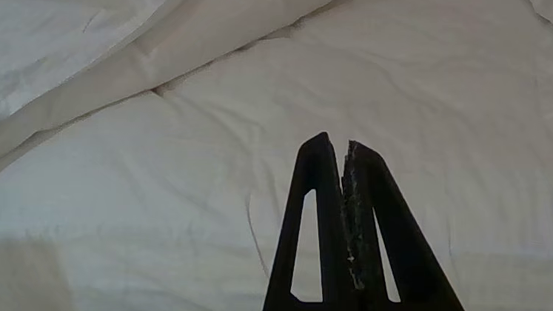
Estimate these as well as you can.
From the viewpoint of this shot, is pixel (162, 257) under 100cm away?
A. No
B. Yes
B

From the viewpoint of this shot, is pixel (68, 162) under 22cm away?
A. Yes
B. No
B

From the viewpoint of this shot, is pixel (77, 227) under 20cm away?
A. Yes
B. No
B

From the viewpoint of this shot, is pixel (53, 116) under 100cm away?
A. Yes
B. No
A

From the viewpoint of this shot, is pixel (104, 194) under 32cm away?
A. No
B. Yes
A

